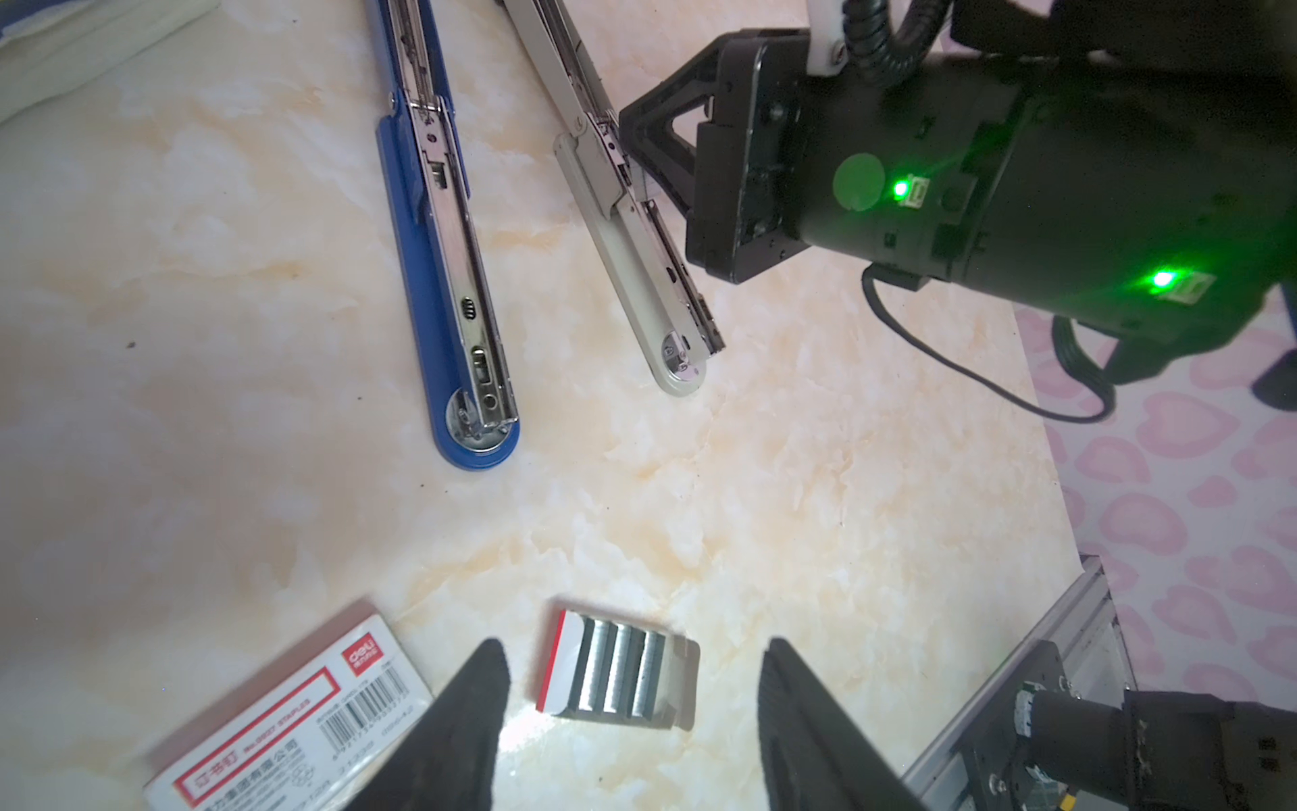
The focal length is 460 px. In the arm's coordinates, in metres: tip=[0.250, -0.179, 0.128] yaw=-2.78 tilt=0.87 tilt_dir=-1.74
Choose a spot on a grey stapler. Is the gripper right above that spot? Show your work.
Grey stapler: pixel (646, 282)
Going straight down, the gripper lands at: (477, 597)
Error right in the picture ≈ 0.084 m
Error up in the picture ≈ 0.159 m
Picture right, in the arm's axes = (cos(yaw), sin(yaw)) = (cos(-2.78), sin(-2.78)) = (-0.935, -0.354)
Picture up, in the arm's axes = (-sin(yaw), cos(yaw)) = (0.354, -0.935)
Move = error right * picture right + error up * picture up = 0.084 * (-0.935, -0.354) + 0.159 * (0.354, -0.935) = (-0.022, -0.178) m
Target = tip + move = (0.250, -0.179) + (-0.022, -0.178) = (0.228, -0.357) m
Length of the move = sqrt((-0.022)^2 + (-0.178)^2) = 0.179 m
Lined up (within 0.02 m)? 0.179 >= 0.02, so no
